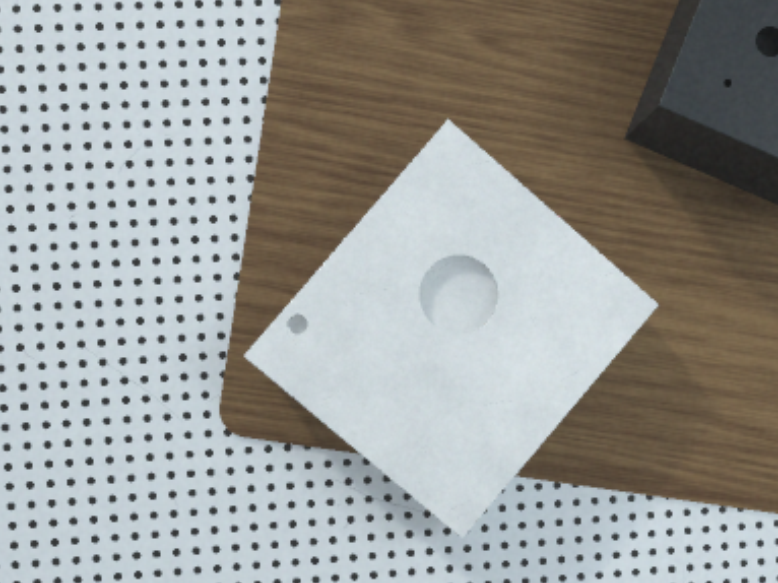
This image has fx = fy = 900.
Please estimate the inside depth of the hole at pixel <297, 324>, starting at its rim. 0.5 centimetres
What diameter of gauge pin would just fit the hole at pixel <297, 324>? 1.0 centimetres
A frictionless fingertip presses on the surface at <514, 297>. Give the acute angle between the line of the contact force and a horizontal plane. 90 degrees
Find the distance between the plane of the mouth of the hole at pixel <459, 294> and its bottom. 0.6 centimetres
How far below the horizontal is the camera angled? 86 degrees
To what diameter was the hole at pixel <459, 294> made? 4.1 centimetres
